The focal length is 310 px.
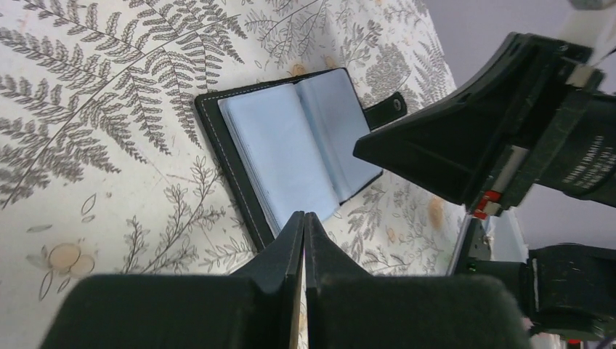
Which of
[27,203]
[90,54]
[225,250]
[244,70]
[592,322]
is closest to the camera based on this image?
[27,203]

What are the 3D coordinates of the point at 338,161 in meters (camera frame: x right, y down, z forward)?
(0.022, -0.013, 0.237)

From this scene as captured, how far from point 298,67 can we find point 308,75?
10mm

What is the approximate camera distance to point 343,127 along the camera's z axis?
0.814ft

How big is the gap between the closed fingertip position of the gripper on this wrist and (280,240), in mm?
45

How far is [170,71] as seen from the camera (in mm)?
166

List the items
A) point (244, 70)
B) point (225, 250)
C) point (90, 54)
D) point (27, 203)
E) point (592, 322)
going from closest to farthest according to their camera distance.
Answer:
point (27, 203) → point (90, 54) → point (225, 250) → point (244, 70) → point (592, 322)

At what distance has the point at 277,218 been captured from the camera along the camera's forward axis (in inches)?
7.37

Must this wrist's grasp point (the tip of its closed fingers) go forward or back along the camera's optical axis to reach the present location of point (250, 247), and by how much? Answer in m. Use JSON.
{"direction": "forward", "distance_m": 0.036}

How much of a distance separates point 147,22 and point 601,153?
244 millimetres

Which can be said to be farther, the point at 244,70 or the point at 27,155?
the point at 244,70

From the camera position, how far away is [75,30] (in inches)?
5.40

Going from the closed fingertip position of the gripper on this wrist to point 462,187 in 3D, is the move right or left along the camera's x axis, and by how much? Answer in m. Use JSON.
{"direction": "right", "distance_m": 0.099}

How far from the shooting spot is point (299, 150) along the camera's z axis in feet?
0.684

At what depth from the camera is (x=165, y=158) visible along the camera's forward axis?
6.19 inches

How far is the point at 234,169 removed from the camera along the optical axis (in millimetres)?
177

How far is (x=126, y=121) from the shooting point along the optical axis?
0.147 m

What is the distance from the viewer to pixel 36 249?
0.386 feet

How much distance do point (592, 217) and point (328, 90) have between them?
2.052 feet

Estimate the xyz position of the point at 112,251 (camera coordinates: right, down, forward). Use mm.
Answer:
(-86, 32, 135)

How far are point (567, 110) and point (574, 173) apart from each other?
0.133 feet

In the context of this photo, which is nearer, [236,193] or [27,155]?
[27,155]

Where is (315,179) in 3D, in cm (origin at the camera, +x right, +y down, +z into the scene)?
(0.4, 0.1, 21.5)

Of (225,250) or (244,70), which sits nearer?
(225,250)

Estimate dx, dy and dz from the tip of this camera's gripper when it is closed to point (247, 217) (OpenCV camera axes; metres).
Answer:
(-0.034, 0.004, 0.031)

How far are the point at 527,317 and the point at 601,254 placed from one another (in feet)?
0.310

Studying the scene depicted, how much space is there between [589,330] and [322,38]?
35.9 cm
